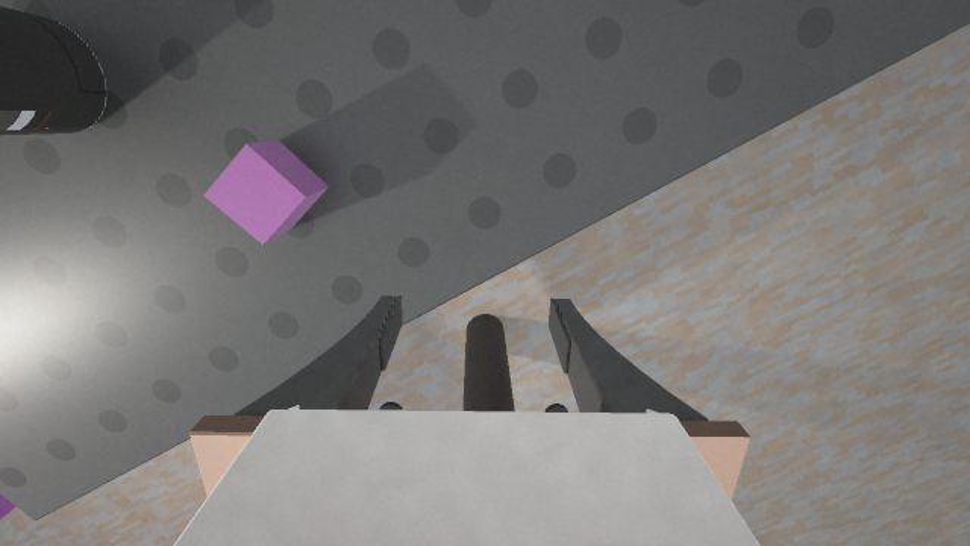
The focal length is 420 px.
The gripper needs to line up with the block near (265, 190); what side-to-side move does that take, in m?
Left 0.12 m
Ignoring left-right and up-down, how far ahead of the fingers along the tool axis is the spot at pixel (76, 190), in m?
0.14 m
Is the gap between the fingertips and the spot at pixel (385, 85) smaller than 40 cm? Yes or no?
Yes
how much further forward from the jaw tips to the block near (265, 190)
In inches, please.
4 in
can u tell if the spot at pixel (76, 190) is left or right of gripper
Left
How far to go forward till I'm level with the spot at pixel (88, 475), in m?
0.14 m
